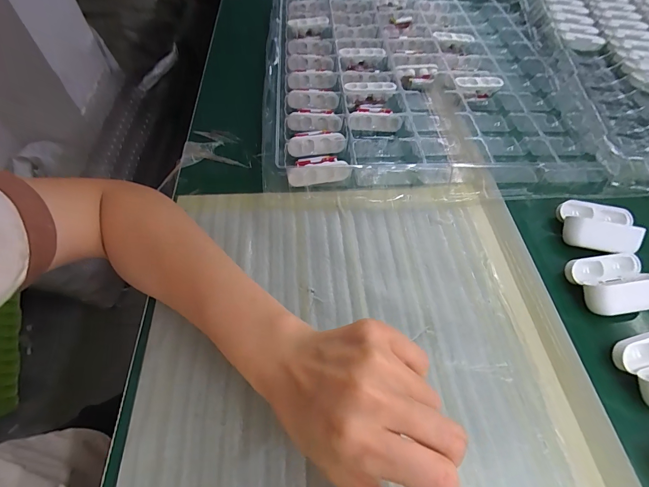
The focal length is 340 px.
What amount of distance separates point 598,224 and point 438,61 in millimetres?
299

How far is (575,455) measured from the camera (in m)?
0.223

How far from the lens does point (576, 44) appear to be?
0.464 meters

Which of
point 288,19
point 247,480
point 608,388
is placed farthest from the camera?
point 288,19

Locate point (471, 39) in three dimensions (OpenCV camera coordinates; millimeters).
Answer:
(217, -302, 507)

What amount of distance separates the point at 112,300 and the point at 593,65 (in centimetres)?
122.9

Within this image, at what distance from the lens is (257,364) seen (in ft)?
0.651

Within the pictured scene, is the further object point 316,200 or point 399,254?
point 316,200

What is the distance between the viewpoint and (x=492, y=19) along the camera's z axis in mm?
572

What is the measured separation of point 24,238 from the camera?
207mm

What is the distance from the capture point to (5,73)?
938 millimetres

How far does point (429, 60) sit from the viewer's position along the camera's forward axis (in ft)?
1.567

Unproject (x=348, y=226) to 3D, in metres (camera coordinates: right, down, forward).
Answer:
(0.023, -0.016, 0.325)

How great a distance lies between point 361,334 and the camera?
17.7 centimetres

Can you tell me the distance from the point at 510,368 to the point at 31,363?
1.235 metres

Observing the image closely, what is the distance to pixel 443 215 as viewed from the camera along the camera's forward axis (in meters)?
0.338

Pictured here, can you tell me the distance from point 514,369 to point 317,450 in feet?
0.564

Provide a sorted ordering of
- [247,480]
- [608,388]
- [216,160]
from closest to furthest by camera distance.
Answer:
[247,480], [608,388], [216,160]

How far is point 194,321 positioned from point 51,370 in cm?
106.9

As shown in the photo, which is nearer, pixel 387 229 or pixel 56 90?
pixel 387 229

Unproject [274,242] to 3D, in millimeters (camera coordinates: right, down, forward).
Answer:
(-46, -1, 316)

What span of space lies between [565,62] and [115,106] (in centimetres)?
119.7

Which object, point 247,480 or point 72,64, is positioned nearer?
point 247,480
